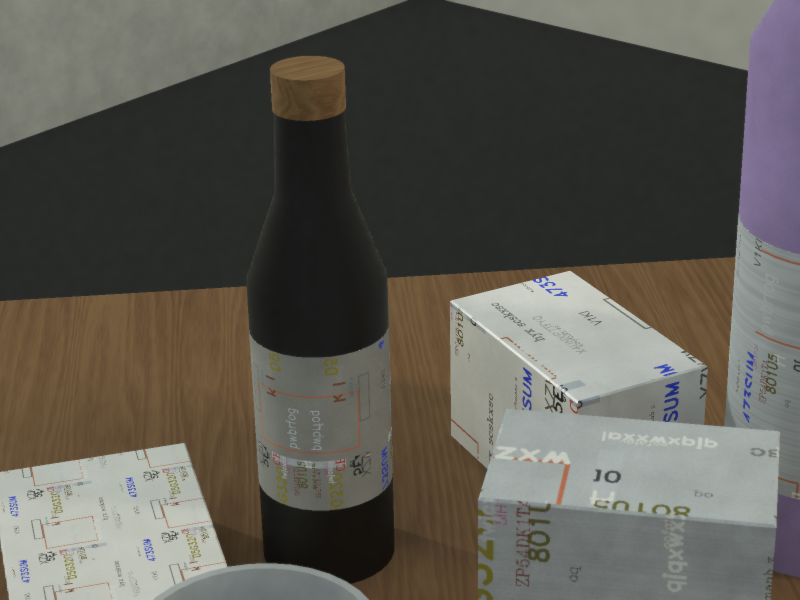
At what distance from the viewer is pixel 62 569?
0.76 m

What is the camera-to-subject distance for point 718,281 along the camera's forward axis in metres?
1.08

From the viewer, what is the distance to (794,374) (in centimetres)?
76.9

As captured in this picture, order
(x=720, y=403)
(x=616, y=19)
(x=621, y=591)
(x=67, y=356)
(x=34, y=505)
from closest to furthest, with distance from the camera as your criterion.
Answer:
(x=621, y=591) < (x=34, y=505) < (x=720, y=403) < (x=67, y=356) < (x=616, y=19)

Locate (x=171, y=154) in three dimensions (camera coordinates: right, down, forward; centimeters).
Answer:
(-41.3, -26.3, 330.7)

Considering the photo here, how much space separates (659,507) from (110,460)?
1.139 ft

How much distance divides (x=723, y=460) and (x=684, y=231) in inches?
94.64

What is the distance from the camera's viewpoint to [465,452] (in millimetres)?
911

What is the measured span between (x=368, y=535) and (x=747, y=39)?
296.9cm

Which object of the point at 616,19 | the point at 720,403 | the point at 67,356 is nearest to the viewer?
the point at 720,403

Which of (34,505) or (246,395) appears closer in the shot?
(34,505)

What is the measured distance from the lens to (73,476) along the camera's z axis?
0.82 meters

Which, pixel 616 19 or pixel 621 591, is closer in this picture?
pixel 621 591

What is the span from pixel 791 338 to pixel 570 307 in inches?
5.65

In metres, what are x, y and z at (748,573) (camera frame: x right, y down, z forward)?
(0.107, 0.084, 0.560)

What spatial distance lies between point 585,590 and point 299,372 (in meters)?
0.22

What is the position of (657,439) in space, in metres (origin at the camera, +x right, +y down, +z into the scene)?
(0.084, 0.046, 0.597)

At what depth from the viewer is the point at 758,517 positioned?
0.56 metres

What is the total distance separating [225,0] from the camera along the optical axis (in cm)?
369.0

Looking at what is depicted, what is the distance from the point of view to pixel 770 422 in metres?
0.79

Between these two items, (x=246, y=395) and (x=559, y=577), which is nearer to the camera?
(x=559, y=577)

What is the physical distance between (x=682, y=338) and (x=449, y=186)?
2142 mm

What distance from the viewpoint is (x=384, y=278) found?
77.0cm
